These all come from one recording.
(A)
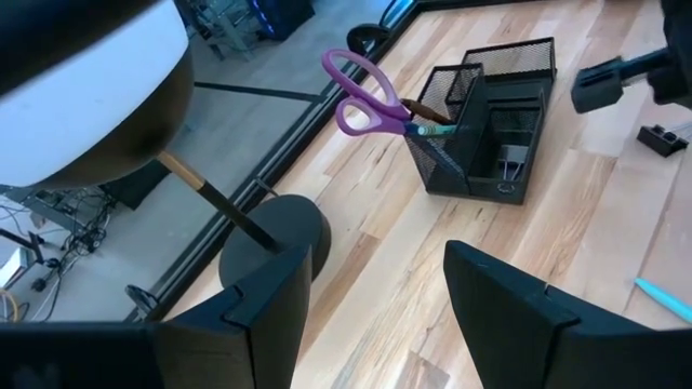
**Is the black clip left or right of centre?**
Right

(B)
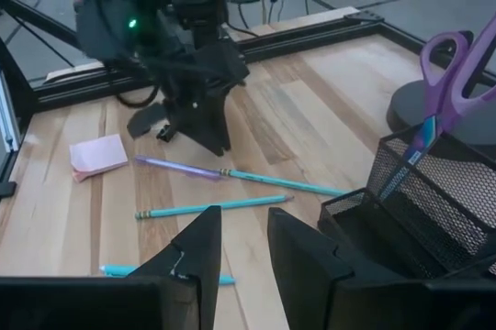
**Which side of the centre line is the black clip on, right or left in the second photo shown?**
Left

